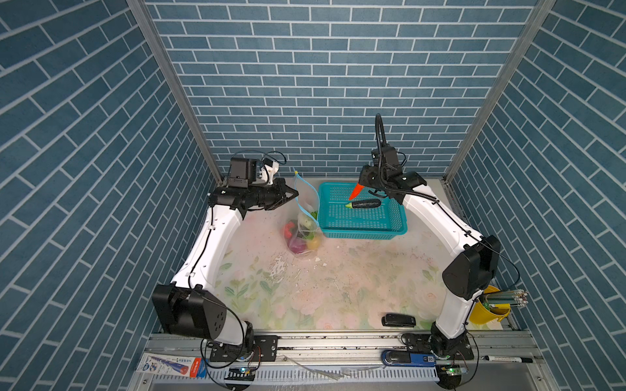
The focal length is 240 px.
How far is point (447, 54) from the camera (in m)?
0.831
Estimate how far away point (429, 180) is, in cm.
124.6
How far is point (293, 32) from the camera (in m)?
0.771
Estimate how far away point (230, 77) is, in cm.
88.1
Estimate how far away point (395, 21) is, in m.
0.748
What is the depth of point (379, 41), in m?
0.794
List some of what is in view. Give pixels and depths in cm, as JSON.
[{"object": "purple onion toy", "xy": [297, 245], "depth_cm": 91.8}, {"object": "yellow potato toy", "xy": [315, 242], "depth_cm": 91.2}, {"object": "dark eggplant toy", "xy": [356, 205], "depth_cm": 108.4}, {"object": "clear zip top bag", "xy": [305, 237], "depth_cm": 83.8}, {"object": "aluminium rail base", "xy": [161, 349], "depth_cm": 75.8}, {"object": "black stapler", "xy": [391, 320], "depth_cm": 77.3}]
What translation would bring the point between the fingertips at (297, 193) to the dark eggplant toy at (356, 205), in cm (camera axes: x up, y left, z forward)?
-4.6, -22.8, 32.0
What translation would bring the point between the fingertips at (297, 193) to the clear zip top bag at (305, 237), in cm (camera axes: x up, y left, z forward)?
-15.2, -2.1, 7.4
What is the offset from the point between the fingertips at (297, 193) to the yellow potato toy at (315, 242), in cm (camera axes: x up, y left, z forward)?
-18.2, -5.0, 14.8
